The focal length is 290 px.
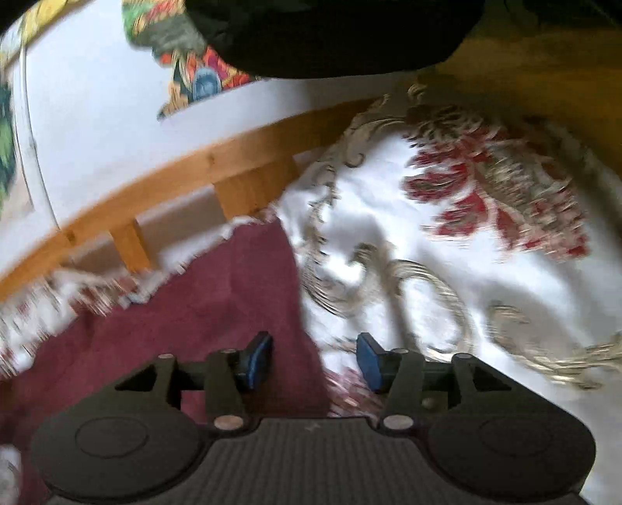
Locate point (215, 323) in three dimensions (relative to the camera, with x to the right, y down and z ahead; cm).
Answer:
(-7.6, 4.1, 21.2)

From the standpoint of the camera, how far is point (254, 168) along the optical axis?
384 millimetres

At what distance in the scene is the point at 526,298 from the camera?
133 millimetres

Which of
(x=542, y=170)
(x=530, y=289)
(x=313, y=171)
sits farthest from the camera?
(x=313, y=171)

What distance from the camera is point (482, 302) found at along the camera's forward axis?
14.1cm

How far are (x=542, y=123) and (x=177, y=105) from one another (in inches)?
20.10

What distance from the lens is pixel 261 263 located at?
0.766ft

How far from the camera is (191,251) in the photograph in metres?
0.443

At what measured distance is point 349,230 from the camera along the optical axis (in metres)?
0.215

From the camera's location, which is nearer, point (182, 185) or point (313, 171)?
point (313, 171)

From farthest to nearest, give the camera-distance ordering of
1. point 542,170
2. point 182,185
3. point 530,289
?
point 182,185 > point 542,170 > point 530,289

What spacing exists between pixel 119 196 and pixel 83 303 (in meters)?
0.190

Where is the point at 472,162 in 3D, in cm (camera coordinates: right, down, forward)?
(11.9, -8.1, 18.3)

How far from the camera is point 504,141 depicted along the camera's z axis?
18.2 centimetres

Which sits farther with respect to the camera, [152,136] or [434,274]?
[152,136]

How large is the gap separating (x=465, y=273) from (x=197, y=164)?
0.369m

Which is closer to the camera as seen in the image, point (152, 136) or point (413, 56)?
point (413, 56)

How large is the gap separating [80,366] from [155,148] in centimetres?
36.2

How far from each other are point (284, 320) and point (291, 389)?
49mm

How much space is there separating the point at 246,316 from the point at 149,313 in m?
0.174

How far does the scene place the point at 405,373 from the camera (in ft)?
0.263

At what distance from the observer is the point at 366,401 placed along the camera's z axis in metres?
0.150

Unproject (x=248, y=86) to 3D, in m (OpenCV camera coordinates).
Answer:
(-0.105, -0.296, 0.388)
